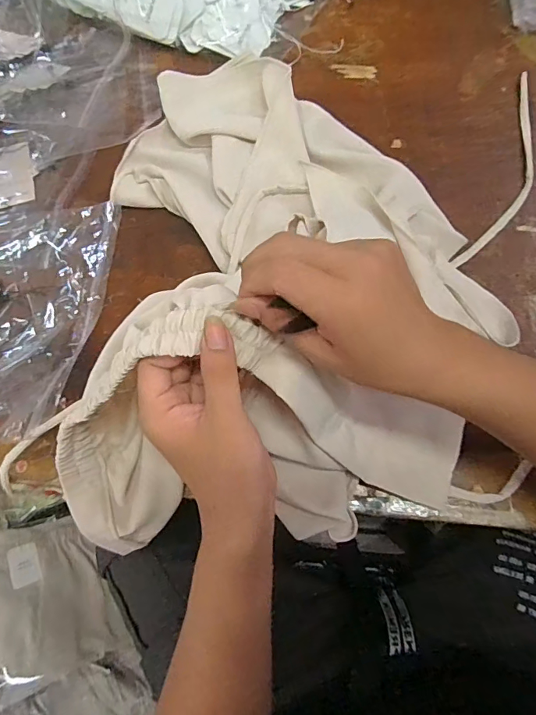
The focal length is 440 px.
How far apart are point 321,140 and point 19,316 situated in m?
0.350

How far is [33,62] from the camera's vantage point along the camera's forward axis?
1.675 feet

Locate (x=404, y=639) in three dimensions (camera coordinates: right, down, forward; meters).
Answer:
(0.126, 0.261, 0.439)

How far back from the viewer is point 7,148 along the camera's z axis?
1.528 feet

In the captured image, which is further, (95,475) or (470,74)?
(470,74)

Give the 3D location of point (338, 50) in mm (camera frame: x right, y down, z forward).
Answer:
(84, -372, 516)

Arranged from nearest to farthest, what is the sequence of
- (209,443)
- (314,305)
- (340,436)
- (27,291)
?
(314,305) → (209,443) → (340,436) → (27,291)

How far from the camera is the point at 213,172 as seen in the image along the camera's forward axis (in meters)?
0.453

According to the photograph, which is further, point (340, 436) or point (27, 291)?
point (27, 291)

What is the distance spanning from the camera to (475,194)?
452 mm

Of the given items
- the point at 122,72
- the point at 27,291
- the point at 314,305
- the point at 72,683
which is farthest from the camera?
the point at 72,683

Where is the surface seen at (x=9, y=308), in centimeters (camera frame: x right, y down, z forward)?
(-25.3, -4.9, 41.7)

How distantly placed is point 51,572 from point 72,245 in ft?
2.253

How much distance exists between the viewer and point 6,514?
2.898 ft

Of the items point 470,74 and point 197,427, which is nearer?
point 197,427

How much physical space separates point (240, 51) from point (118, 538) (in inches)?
21.29

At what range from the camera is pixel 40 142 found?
467 mm

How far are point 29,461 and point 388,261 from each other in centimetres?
33.4

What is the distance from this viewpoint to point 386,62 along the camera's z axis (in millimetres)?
508

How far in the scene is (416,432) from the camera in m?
0.368

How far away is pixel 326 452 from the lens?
0.324 metres

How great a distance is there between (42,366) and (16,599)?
640mm

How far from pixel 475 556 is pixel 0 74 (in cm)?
77.0
